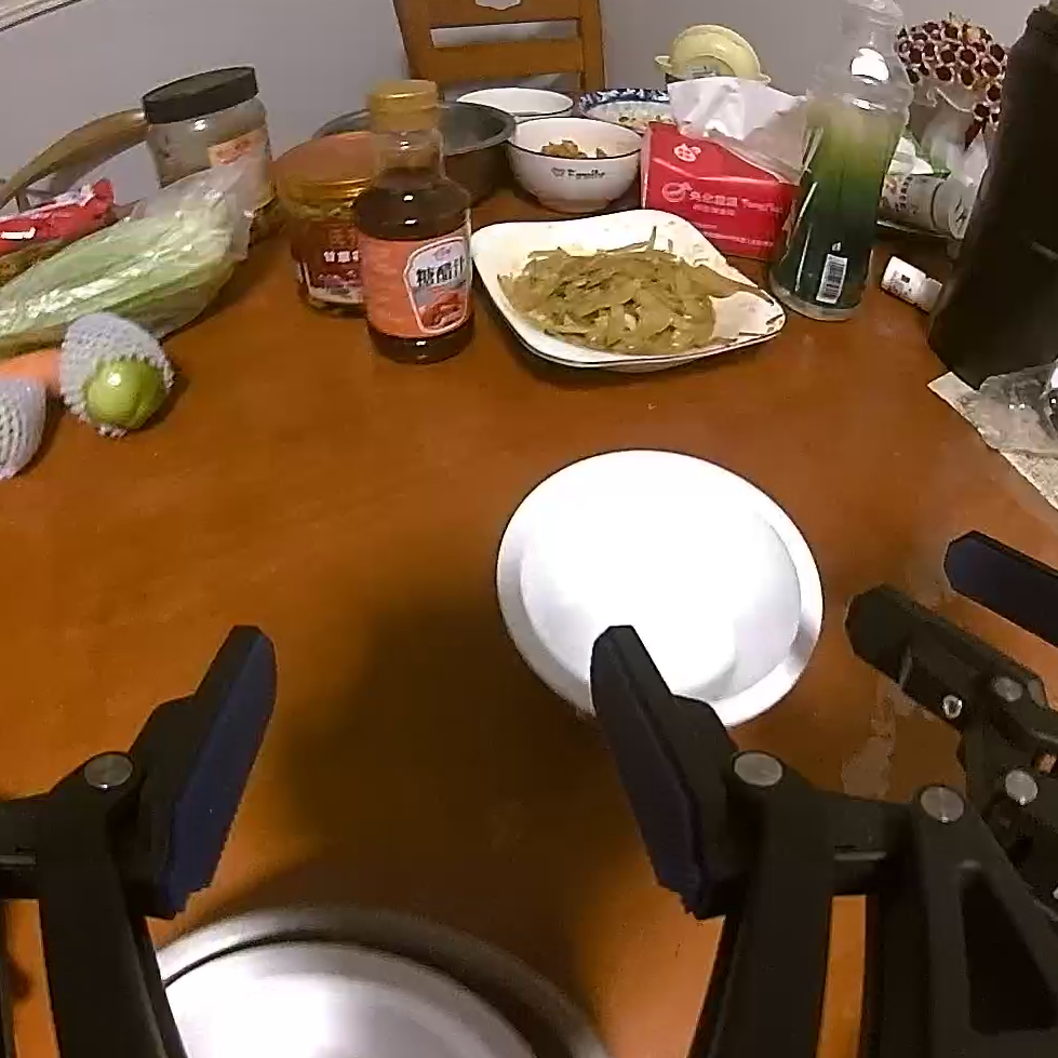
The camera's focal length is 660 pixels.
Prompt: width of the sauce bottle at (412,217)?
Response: 5.7 cm.

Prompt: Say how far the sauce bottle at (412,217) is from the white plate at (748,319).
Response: 19.5 cm.

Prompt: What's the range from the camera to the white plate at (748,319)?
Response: 34.1 cm.

